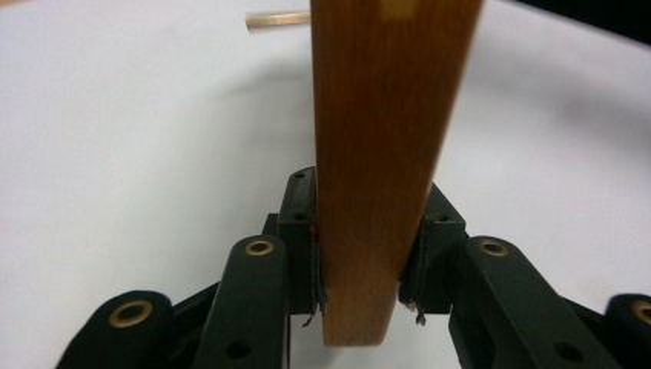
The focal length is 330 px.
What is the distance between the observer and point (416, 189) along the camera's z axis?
66 millimetres

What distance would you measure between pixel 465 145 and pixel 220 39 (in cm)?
20.9

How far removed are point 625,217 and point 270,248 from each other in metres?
0.211

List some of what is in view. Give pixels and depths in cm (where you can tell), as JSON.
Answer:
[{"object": "short wooden peg", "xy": [277, 19]}, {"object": "rail", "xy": [384, 154], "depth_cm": 6.0}]

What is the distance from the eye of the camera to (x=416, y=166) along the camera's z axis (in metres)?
0.062

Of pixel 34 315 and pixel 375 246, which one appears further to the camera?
pixel 34 315

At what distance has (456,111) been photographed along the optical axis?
0.769 feet

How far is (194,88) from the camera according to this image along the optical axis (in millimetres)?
231

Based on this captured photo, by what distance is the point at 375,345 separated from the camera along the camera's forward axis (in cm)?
10.6

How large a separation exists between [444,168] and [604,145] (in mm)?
119

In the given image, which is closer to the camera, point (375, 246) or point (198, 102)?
point (375, 246)

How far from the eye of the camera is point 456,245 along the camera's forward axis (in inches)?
3.10

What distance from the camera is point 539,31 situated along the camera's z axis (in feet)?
1.051

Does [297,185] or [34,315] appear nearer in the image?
[297,185]

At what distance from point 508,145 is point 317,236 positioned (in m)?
0.187

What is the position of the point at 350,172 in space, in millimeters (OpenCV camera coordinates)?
(5, -2, 63)

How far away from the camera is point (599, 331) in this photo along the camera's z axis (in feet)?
0.200

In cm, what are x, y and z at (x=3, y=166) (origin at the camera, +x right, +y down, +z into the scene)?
(-17.4, -1.0, 18.0)
